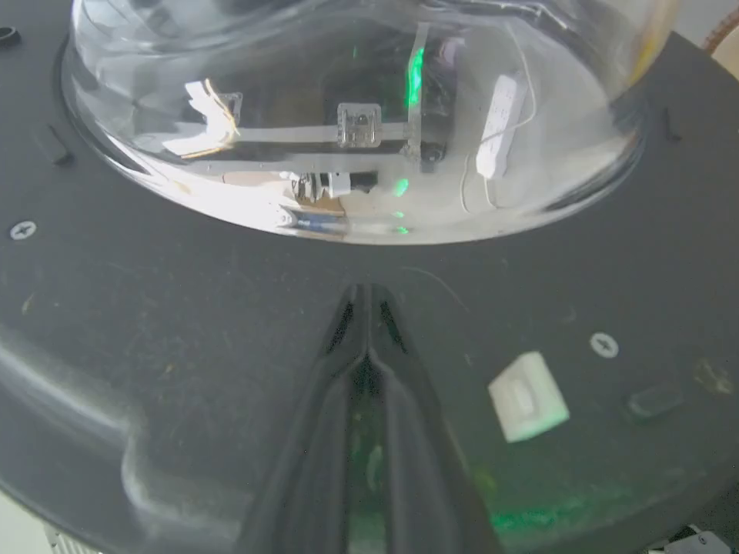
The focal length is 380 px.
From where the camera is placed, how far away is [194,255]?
0.127m

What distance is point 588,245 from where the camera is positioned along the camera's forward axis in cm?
15.0

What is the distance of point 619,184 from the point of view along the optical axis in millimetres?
169

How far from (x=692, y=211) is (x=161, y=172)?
0.229 m

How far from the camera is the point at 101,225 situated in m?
0.131

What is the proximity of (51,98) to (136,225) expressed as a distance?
9.7 cm

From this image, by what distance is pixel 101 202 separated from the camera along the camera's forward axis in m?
0.137

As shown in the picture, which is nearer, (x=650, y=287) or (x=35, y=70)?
(x=650, y=287)

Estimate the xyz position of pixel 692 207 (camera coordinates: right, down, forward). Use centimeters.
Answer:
(14.3, -3.1, 16.7)

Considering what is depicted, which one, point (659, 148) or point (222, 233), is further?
point (659, 148)

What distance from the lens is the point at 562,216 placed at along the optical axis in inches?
6.18

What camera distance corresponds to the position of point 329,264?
5.22 inches

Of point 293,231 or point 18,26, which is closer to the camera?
point 293,231

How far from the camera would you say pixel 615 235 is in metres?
0.154

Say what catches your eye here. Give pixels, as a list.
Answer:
- glass bowl (359, 115)

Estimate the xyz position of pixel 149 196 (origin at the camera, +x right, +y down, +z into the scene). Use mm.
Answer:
(-85, -31, 141)

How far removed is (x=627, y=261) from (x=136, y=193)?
0.192m

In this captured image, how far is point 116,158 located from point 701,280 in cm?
24.0
